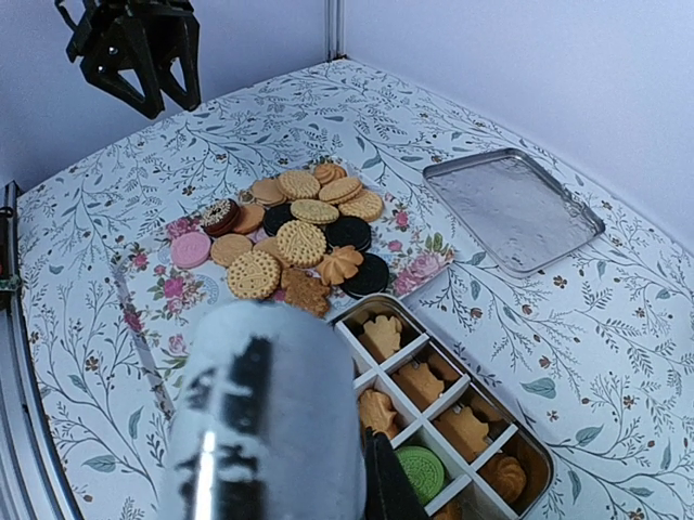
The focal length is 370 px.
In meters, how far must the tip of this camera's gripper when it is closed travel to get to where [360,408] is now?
0.15

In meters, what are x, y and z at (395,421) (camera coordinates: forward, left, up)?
(0.224, -0.031, -0.107)

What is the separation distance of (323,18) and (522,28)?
450 mm

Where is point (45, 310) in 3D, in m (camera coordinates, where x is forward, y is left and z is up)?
(0.299, 0.323, -0.056)

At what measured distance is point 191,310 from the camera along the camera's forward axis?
309mm

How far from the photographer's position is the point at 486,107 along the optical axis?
1.888 feet

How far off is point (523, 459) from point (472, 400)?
0.189ft

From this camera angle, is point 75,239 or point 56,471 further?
point 75,239

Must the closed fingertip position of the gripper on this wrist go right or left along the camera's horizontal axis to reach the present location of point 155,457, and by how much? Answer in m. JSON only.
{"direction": "left", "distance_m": 0.146}

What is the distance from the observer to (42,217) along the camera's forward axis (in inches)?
15.50

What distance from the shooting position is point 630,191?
17.36 inches

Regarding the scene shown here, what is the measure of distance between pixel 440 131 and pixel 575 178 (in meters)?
0.22

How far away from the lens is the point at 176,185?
0.43 meters

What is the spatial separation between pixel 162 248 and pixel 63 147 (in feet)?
1.29

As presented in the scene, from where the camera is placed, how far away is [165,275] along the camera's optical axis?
333 mm

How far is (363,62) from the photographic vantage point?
73.7 cm

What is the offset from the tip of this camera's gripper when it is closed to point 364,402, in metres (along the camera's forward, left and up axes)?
(0.140, -0.010, -0.044)

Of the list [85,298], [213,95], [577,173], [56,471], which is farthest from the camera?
[213,95]

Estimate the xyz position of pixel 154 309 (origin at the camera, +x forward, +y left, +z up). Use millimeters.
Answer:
(307, 178, -48)

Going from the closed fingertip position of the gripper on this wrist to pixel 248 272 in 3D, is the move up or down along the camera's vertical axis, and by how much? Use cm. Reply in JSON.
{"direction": "up", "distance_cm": 3.9}

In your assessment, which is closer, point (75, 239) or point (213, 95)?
point (75, 239)

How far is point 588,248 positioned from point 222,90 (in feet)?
2.28

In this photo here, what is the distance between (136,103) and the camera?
22.6 cm

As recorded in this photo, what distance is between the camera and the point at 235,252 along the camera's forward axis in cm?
34.3

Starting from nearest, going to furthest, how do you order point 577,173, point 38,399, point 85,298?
point 38,399
point 85,298
point 577,173

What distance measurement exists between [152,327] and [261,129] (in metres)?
0.34

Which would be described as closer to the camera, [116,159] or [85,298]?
[85,298]
